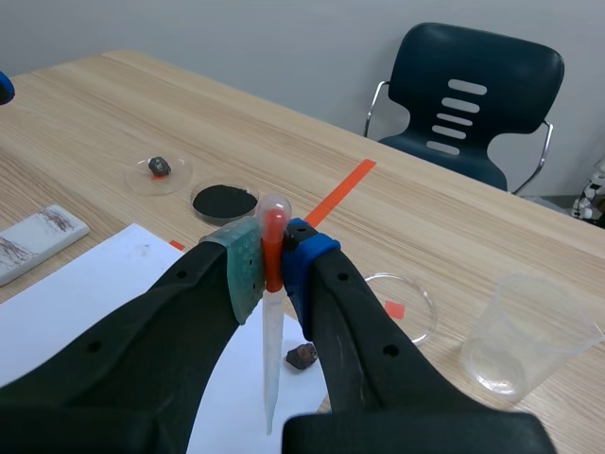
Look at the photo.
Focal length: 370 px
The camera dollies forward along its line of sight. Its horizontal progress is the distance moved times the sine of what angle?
47 degrees
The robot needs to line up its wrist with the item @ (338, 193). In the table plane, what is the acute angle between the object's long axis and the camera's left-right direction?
58 degrees
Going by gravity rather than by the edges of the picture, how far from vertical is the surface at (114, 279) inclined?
90 degrees
